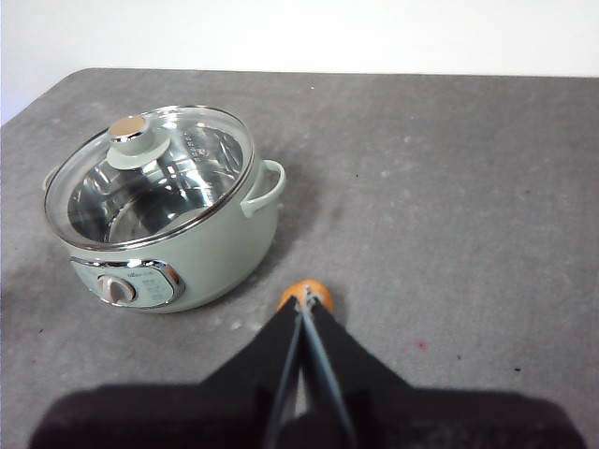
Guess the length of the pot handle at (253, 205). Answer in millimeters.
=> I'd say 67 mm.
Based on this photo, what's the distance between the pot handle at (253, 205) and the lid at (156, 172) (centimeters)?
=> About 19.9 cm, straight-line.
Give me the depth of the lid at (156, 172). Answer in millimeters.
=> It's roughly 566 mm from the lens.
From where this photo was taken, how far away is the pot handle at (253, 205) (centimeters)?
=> 43.9 cm from the camera.
